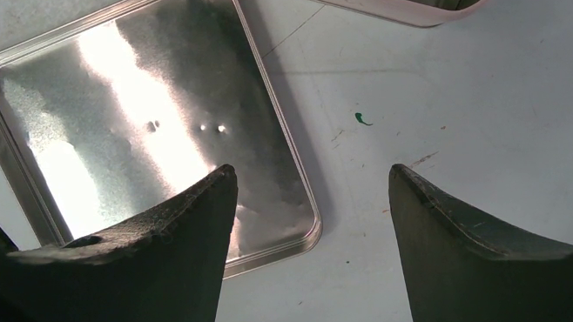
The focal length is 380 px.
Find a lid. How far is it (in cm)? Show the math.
Pixel: (140, 117)
Opposite edges: (23, 206), (276, 100)
Apparent span = √((276 − 23)² + (206 − 100)²) = 274 px
True span ≈ 18.8 cm
Distance from the camera = focal length × true span / apparent span = 380 × 18.8 / 274 = 26.1 cm
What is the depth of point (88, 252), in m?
0.07
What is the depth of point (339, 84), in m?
0.23
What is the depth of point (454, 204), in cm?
9.9
